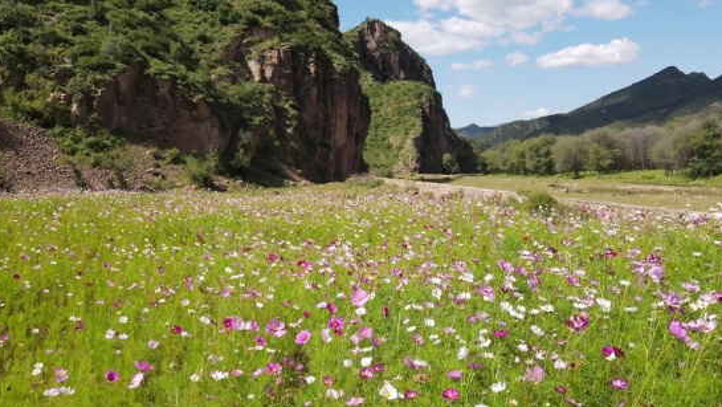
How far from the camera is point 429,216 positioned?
10.4 meters

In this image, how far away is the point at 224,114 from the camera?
113 ft

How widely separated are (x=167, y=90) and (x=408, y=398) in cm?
3140

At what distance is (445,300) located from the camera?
4.51 meters

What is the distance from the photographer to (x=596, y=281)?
450 centimetres

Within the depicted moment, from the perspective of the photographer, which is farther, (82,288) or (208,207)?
(208,207)

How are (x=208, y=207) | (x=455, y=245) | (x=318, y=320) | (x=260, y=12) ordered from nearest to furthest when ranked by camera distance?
(x=318, y=320) → (x=455, y=245) → (x=208, y=207) → (x=260, y=12)

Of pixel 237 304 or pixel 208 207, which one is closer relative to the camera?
pixel 237 304

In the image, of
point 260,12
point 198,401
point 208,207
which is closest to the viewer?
point 198,401

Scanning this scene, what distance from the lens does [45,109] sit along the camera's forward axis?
83.0 ft

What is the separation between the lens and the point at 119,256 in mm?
7383

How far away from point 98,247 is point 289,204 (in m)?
7.19

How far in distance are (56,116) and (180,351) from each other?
2693cm

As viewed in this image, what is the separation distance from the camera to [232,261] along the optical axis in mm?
6881

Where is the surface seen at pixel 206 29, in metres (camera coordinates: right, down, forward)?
(-13.41, -14.95, 41.07)

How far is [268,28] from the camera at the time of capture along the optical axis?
1726 inches

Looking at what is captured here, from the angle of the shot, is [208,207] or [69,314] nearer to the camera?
[69,314]

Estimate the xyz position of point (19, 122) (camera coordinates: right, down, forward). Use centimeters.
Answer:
(-1763, -415, 2414)

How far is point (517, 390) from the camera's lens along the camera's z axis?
3095 millimetres

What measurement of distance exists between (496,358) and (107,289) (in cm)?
472

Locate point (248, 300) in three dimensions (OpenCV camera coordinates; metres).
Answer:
(-1.22, 1.05, 5.04)

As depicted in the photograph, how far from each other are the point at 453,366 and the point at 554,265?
278cm

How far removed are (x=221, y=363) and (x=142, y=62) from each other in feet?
101
